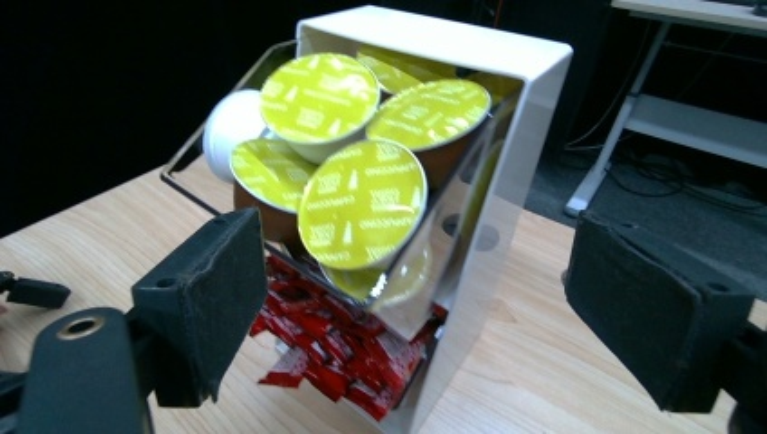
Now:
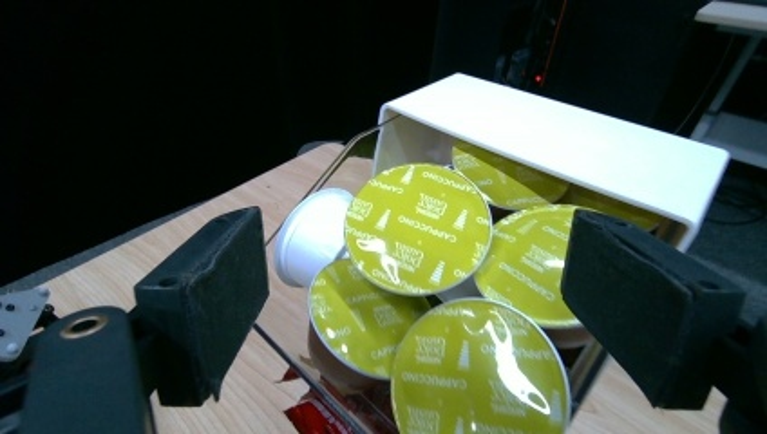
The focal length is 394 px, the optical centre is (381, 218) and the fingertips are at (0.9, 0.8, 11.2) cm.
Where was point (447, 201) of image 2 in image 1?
[344, 78]
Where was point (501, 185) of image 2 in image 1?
[396, 78]
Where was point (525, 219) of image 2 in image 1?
[409, 94]
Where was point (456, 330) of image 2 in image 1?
[348, 164]
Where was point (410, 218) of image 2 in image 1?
[314, 91]
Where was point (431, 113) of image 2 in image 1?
[341, 27]
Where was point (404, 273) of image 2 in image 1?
[307, 129]
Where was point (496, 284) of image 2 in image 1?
[380, 132]
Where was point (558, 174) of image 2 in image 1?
[434, 58]
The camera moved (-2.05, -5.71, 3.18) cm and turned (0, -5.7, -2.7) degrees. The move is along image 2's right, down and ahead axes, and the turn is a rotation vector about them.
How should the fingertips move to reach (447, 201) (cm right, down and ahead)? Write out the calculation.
Same point in image 1: (344, 78)
Lens distortion: small
Without the rotation = (344, 78) rotated by (0, 5.7, 2.7) degrees = (390, 78)
Parallax in y = 78 - 201 = -123 px
Pixels from centre = 78 - 218 = -140 px
Depth = (focal length · move down - pixels from centre · move ahead) / parallax = (394 · (-5.71) - (-140) · 3.18) / (-123) = (-2249.74 - (-445.2)) / (-123) = -1804.54 / (-123) = 14.7 cm
Right of the camera = (x - centre x) · depth / focal length = (447 - 381) · 14.7 / 394 = 2.5 cm
Down from the camera = (y - centre y) · depth / focal length = (201 - 218) · 14.7 / 394 = -0.6 cm
From the fingertips = (right, down, depth) - fingertips = (2.5, -0.6, 14.7) - (0.9, 0.8, 11.2) = (1.6, -1.4, 3.5) cm
Would closing now pinch that exact spot? no
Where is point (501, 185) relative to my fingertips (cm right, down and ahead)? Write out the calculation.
Same point in image 1: (396, 78)
Lens distortion: small
Without the rotation = (396, 78) rotated by (0, 5.7, 2.7) degrees = (442, 78)
Parallax in y = 78 - 185 = -107 px
Pixels from centre = 78 - 218 = -140 px
Depth = (focal length · move down - pixels from centre · move ahead) / parallax = (394 · (-5.71) - (-140) · 3.18) / (-107) = (-2249.74 - (-445.2)) / (-107) = -1804.54 / (-107) = 16.9 cm
Right of the camera = (x - centre x) · depth / focal length = (501 - 381) · 16.9 / 394 = 5.1 cm
Down from the camera = (y - centre y) · depth / focal length = (185 - 218) · 16.9 / 394 = -1.4 cm
From the fingertips = (right, down, depth) - fingertips = (5.1, -1.4, 16.9) - (0.9, 0.8, 11.2) = (4.2, -2.2, 5.7) cm
Would closing now pinch that exact spot? no
